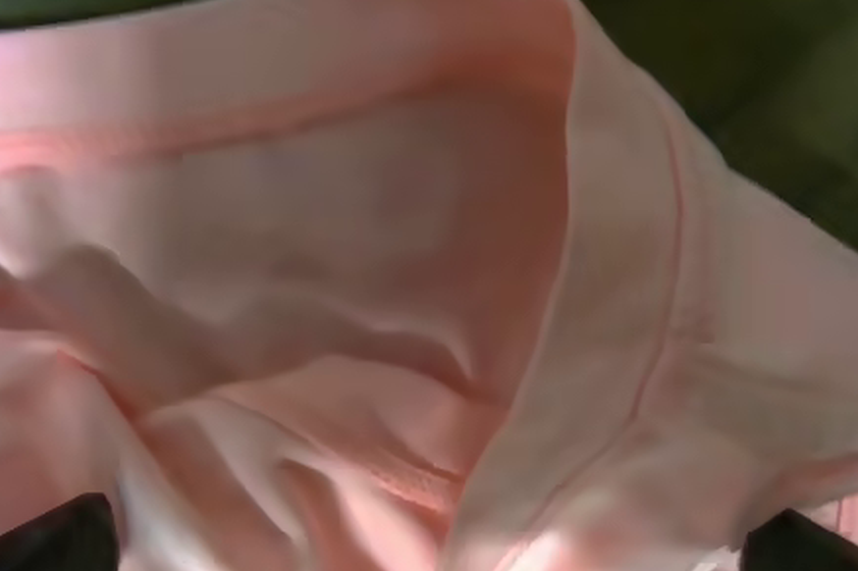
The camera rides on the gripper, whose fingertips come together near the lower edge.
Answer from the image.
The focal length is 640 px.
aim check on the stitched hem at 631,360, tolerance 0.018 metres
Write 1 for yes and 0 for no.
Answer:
0
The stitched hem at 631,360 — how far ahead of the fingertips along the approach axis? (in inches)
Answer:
approx. 0.3 inches
